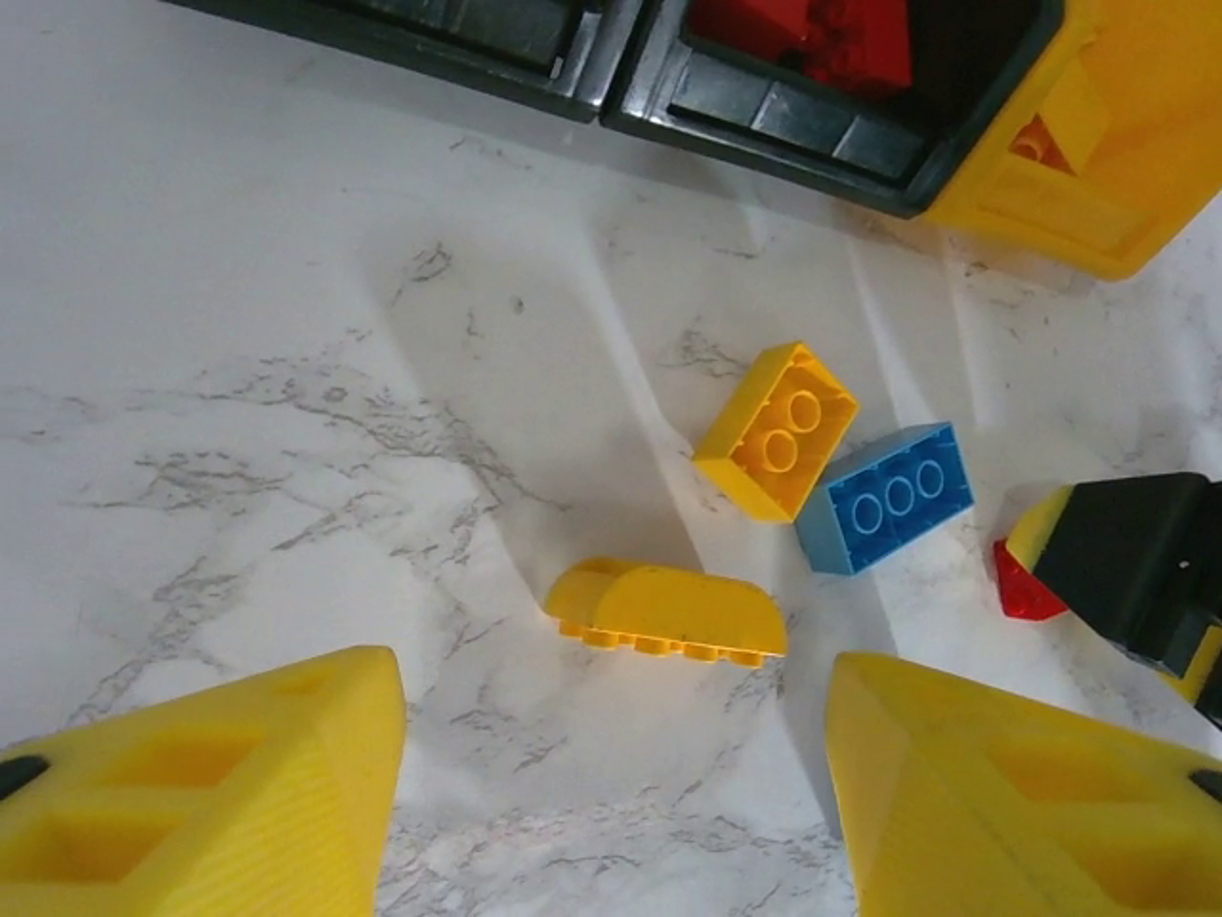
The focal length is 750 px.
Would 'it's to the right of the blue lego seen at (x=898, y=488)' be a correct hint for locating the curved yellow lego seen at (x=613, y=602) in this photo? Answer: no
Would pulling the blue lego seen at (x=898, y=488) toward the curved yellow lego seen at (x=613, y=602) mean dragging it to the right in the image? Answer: no
